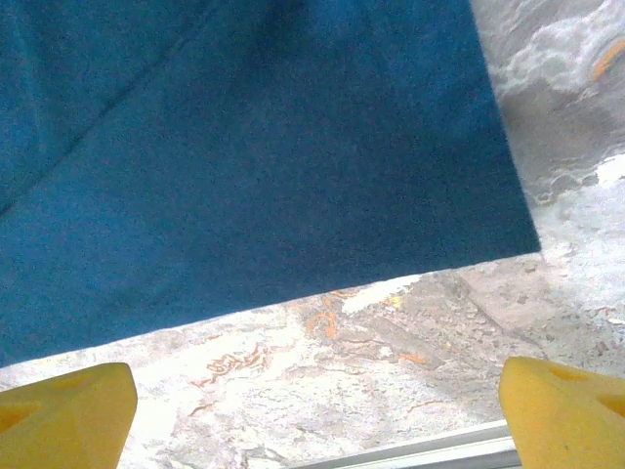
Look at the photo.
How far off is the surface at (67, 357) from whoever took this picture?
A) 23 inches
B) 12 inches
B) 12 inches
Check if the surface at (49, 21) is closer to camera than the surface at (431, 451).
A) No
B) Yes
B) Yes
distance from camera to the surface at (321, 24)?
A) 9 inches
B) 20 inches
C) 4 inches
C) 4 inches
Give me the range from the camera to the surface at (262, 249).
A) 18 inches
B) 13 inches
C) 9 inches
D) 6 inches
D) 6 inches
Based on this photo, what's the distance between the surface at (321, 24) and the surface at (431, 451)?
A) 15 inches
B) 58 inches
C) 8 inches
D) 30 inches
C) 8 inches
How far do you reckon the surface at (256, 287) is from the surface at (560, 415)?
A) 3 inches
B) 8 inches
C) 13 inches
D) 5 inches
D) 5 inches
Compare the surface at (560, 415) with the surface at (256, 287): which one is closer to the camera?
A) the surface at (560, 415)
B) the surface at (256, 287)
A) the surface at (560, 415)
